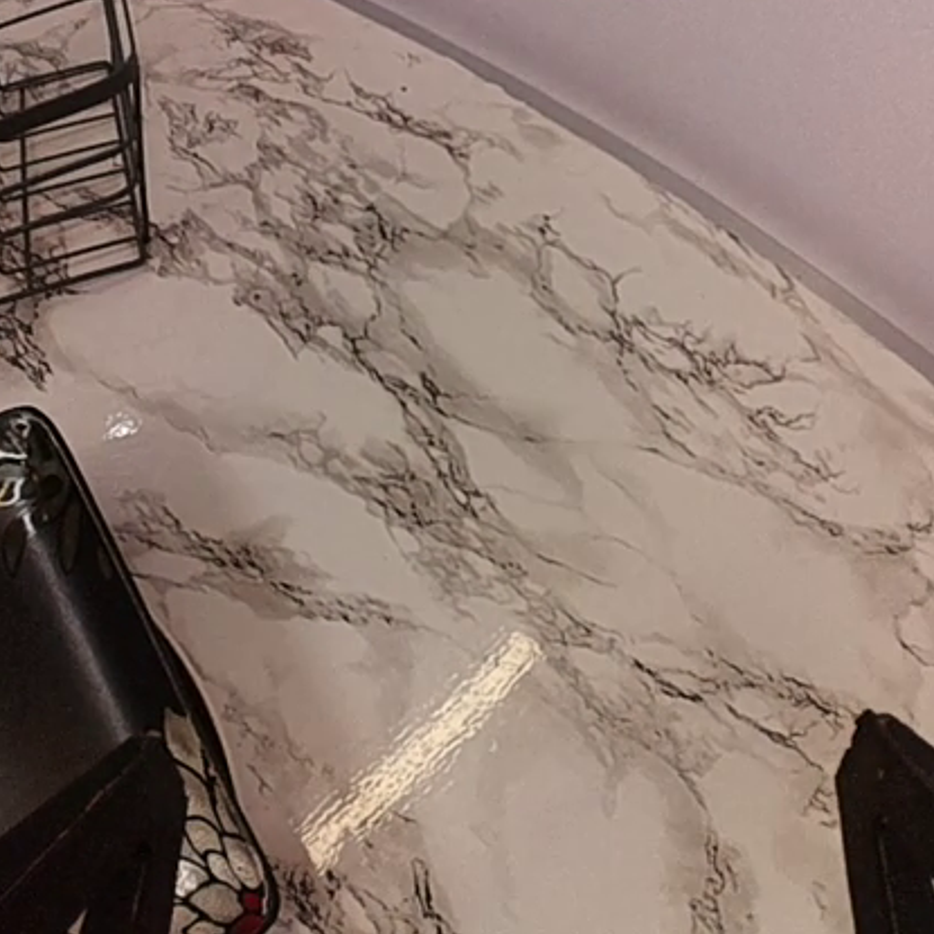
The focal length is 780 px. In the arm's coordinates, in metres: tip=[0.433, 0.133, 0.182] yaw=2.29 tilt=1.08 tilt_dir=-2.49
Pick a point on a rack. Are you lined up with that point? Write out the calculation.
Rack: at (28, 196)
Going straight down, the gripper lands at: (440, 836)
Offset right in the picture ≈ -0.249 m
Offset up in the picture ≈ 0.297 m
Picture right, in the arm's axes = (cos(yaw), sin(yaw)) = (cos(2.29), sin(2.29)) = (-0.659, 0.752)
Picture up, in the arm's axes = (-sin(yaw), cos(yaw)) = (-0.752, -0.659)
Move = offset right × picture right + offset up × picture up = -0.249 × (-0.659, 0.752) + 0.297 × (-0.752, -0.659) = (-0.059, -0.383) m
Goal = tip + move = (0.433, 0.133) + (-0.059, -0.383) = (0.374, -0.250) m
Distance to move = √((-0.059)² + (-0.383)²) = 0.388 m
Lined up (within 0.02 m)? 0.388 ≥ 0.02, so no
